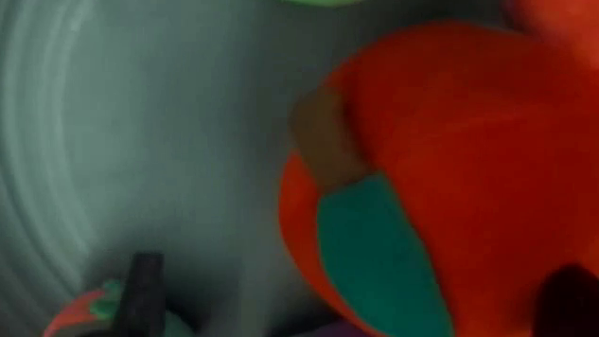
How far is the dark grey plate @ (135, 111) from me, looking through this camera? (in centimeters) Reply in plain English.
Seen from the camera, the dark grey plate @ (135, 111) lies at a depth of 20.6cm.
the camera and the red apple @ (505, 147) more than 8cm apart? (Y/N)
Y.
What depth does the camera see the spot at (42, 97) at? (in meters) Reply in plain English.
Looking through the camera, the spot at (42, 97) is about 0.202m away.
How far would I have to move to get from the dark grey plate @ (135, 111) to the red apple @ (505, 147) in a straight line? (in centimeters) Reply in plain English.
From the dark grey plate @ (135, 111) to the red apple @ (505, 147) it is 11.1cm.
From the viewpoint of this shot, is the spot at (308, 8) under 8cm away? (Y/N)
N.
